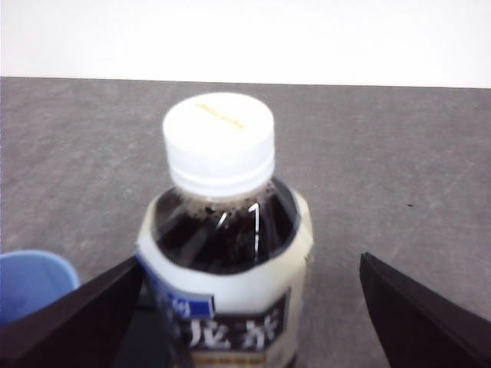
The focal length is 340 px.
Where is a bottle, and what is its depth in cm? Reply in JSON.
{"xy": [224, 241], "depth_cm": 10.0}
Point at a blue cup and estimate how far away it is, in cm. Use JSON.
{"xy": [36, 277], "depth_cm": 18.9}
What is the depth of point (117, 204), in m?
0.370
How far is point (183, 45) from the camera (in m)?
0.559
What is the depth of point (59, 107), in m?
0.533
